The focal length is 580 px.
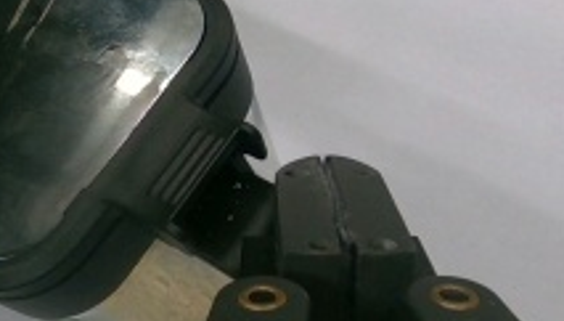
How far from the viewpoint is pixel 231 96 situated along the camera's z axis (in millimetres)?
111

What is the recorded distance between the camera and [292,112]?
0.207 meters

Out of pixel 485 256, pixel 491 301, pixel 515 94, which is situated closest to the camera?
pixel 491 301

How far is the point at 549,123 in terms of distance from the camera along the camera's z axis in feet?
0.605

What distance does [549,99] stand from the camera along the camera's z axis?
18.9 centimetres

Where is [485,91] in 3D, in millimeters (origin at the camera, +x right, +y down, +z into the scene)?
(69, -23, 195)

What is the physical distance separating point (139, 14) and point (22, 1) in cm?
3.1

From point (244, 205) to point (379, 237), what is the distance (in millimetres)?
33

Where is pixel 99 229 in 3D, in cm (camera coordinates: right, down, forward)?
(-3.2, 1.2, 10.2)

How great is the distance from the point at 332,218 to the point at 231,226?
0.026m

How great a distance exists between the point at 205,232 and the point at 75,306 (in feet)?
0.095

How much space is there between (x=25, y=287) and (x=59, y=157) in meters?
0.024

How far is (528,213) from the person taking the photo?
17.1cm

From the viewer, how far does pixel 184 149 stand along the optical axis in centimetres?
10.8

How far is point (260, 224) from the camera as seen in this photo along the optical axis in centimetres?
10.5

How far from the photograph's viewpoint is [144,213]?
0.105 meters

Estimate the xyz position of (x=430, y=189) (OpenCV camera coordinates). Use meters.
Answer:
(0.047, 0.009, 0.181)

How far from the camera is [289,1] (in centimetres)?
23.7

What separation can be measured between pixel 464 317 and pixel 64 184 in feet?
0.237

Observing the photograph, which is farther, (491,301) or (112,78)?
(112,78)

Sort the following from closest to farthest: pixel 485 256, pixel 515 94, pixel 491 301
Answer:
pixel 491 301
pixel 485 256
pixel 515 94

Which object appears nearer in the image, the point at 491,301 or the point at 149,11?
the point at 491,301

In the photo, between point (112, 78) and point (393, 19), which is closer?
point (112, 78)
